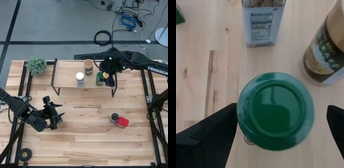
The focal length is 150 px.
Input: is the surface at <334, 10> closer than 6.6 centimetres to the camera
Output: No.
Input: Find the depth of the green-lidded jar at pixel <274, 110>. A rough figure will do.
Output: About 8 centimetres.
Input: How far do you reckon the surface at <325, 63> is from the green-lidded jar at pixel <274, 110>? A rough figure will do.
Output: About 9 centimetres.
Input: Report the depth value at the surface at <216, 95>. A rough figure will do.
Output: About 34 centimetres.
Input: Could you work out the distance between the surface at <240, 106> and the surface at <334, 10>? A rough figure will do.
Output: About 10 centimetres.
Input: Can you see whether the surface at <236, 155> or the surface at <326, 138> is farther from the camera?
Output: The surface at <236, 155>.
